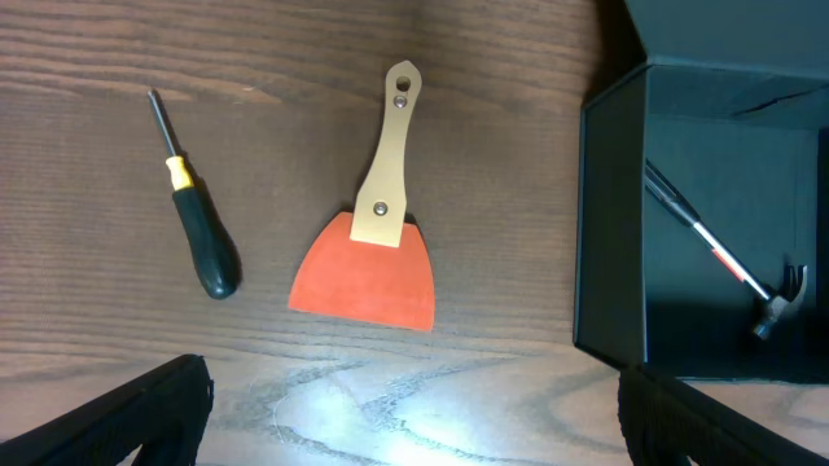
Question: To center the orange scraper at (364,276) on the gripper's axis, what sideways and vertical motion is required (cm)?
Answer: 3.5 cm to the left, 7.8 cm down

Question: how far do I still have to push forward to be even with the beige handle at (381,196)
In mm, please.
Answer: ~195 mm

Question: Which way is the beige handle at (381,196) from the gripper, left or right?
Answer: left

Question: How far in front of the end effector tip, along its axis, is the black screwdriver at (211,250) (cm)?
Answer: ~16.6 cm

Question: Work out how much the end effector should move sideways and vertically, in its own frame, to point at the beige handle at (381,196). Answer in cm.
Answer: 2.4 cm to the left, 3.0 cm down

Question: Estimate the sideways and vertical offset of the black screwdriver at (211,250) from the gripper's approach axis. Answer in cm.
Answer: 13.2 cm to the left, 5.6 cm down

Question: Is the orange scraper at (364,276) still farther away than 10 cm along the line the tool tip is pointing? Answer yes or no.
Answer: yes

